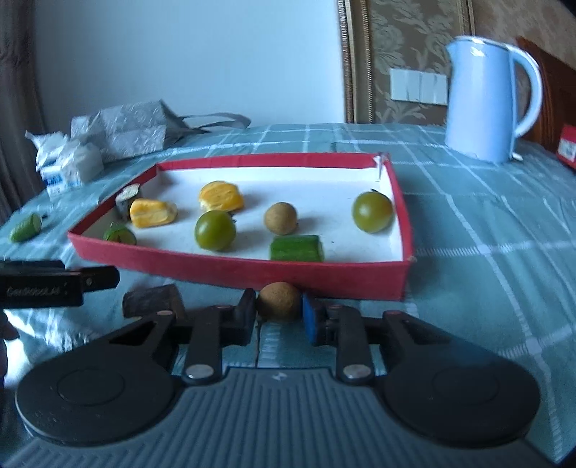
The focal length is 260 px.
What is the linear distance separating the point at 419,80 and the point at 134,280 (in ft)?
2.508

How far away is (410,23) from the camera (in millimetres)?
488

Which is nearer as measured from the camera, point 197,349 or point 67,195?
point 197,349

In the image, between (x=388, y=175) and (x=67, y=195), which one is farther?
(x=67, y=195)

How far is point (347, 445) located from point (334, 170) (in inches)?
11.90

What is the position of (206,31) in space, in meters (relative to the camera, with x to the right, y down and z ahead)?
(-0.209, -0.577, 0.606)

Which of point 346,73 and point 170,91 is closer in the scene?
point 346,73

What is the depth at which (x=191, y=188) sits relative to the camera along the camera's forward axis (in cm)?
34.2

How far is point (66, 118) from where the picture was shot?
2.584 ft

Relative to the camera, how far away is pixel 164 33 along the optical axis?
0.611 m

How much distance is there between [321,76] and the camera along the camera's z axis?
2.130ft

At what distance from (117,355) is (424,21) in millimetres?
846

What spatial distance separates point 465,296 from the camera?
155 millimetres

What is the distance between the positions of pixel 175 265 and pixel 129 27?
0.906 metres

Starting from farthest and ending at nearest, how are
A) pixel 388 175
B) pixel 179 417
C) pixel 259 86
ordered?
pixel 259 86
pixel 388 175
pixel 179 417

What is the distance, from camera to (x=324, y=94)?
67.5cm

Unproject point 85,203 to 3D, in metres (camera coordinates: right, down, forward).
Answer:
(-0.325, -0.044, 0.367)

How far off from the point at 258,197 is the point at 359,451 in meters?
0.277

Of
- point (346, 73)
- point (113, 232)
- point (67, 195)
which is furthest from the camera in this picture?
point (346, 73)

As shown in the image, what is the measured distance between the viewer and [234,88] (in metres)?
0.697

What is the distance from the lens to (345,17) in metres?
0.505

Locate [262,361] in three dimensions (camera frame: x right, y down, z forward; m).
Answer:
(-0.009, 0.074, 0.138)

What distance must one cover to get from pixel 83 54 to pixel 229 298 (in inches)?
43.01
